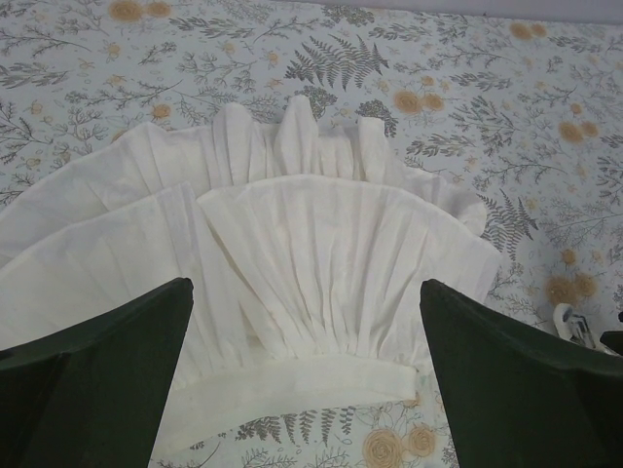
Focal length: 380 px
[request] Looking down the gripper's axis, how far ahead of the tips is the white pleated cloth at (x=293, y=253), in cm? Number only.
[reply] 14.3
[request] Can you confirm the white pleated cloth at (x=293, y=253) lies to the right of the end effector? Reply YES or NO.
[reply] NO
